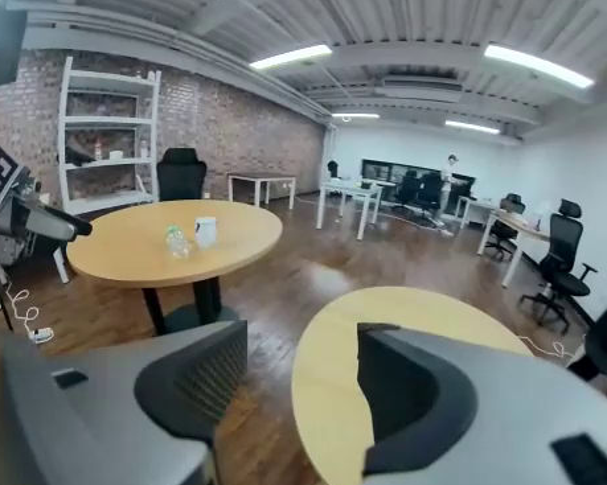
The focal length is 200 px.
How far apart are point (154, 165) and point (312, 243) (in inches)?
85.10

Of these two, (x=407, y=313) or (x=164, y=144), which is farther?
(x=164, y=144)

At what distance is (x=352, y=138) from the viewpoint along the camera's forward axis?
5565 mm

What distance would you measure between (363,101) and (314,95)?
3.994 feet

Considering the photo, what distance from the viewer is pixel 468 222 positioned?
4.572 meters

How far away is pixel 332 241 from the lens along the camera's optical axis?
2.811 metres

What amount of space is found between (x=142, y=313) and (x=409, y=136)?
6.430 meters

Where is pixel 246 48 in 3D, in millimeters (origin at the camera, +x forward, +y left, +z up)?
(2360, 942, 3197)

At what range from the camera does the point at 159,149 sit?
2275 millimetres

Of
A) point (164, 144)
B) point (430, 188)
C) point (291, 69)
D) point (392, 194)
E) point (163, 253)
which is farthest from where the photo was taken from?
point (392, 194)

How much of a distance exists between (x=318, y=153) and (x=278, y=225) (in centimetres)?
611.6

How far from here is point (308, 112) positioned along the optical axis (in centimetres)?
495.2

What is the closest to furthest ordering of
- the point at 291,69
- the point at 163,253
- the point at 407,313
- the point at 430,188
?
the point at 407,313
the point at 163,253
the point at 291,69
the point at 430,188

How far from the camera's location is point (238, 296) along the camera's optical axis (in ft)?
5.023

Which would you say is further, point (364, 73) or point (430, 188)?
point (430, 188)

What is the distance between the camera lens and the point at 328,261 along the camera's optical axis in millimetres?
2239

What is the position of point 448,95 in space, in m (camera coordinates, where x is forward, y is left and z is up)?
(2.485, -2.565, 2.516)

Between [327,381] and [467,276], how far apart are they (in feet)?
8.749

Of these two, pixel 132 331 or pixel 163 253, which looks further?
pixel 132 331

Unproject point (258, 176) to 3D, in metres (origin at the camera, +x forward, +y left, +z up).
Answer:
(3.426, 0.816, 1.194)

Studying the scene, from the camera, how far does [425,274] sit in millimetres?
2096

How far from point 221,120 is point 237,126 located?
383mm

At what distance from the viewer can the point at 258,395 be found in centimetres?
83.6
